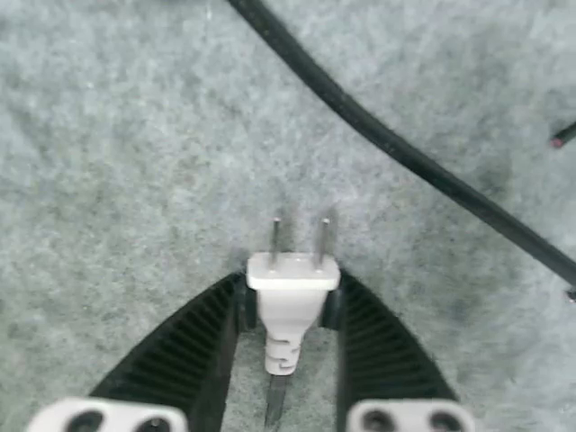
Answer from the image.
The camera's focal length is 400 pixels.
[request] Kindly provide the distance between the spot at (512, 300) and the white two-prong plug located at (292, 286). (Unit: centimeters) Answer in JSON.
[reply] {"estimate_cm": 7.7}
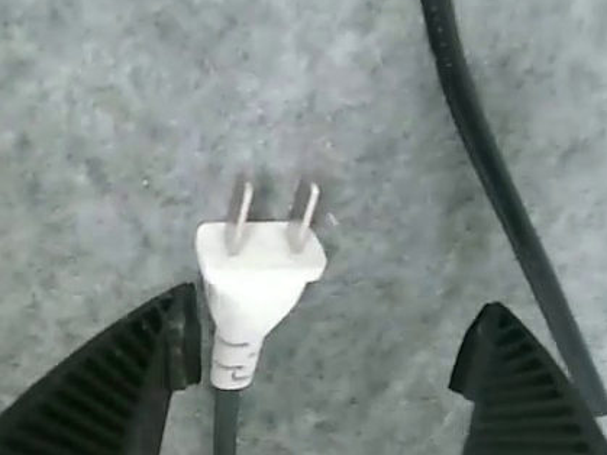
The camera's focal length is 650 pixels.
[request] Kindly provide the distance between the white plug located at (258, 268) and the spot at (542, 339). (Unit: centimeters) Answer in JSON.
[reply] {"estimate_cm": 8.0}
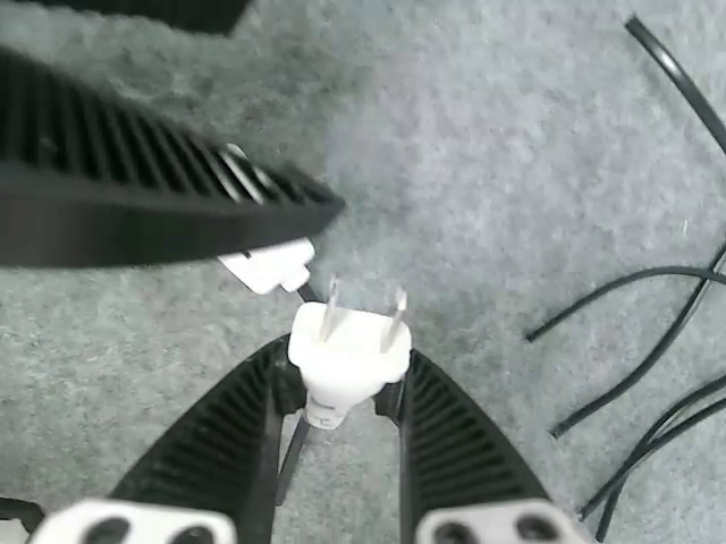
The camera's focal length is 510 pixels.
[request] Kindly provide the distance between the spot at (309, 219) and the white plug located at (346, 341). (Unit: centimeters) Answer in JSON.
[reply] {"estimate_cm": 3.5}
